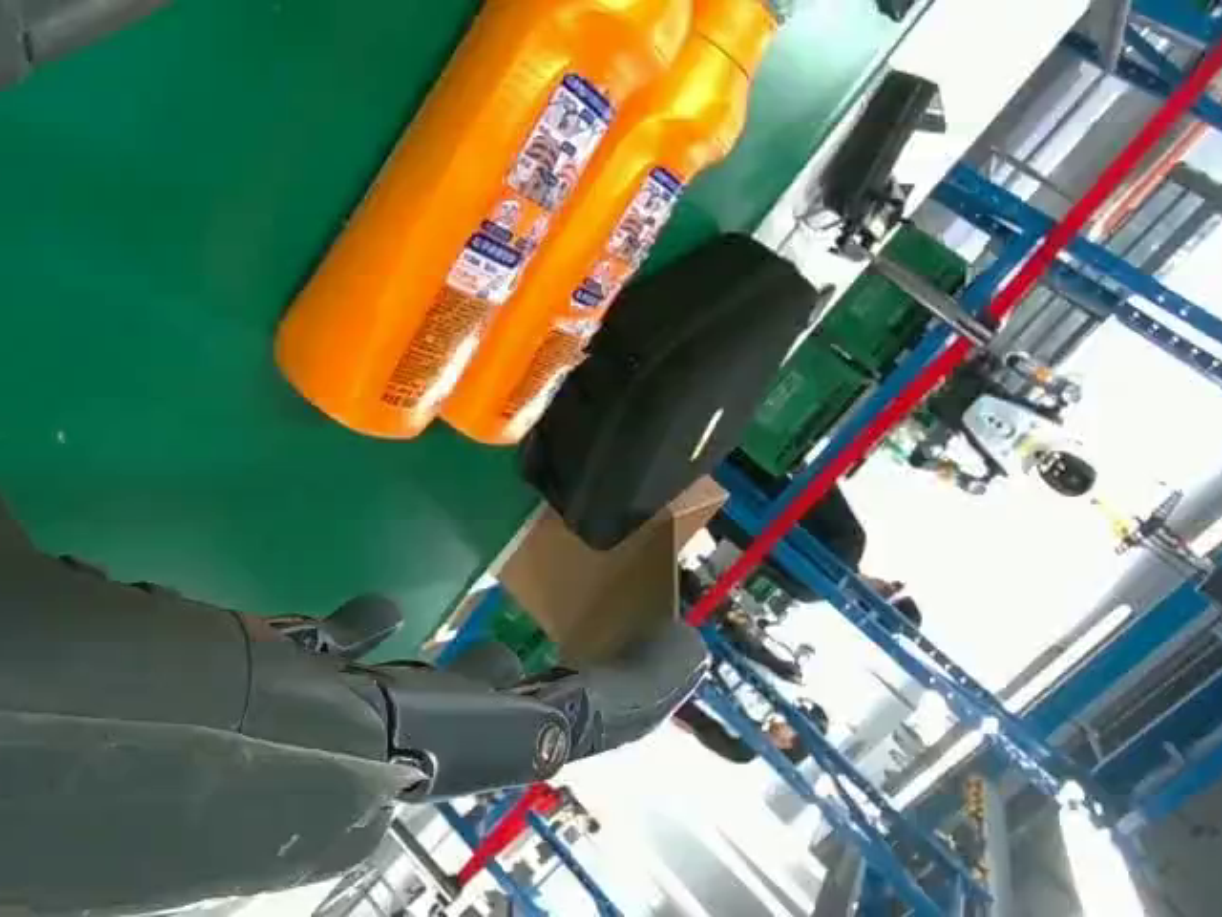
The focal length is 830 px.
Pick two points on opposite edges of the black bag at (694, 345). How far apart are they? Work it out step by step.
True span ~ 28.9 cm
Edge pixels: (574, 529), (761, 245)
Apparent span = sqrt((761 - 574)**2 + (529 - 245)**2) = 340 px
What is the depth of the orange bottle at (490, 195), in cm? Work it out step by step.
True span ~ 7.2 cm
Edge pixels: (403, 137), (546, 233)
Apparent span = sqrt((546 - 403)**2 + (233 - 137)**2) = 172 px
Distance = focal length * true span / apparent span = 830 * 7.2 / 172 = 34.7 cm
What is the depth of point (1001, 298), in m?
2.294
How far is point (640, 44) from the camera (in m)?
0.324
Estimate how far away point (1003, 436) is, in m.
4.035
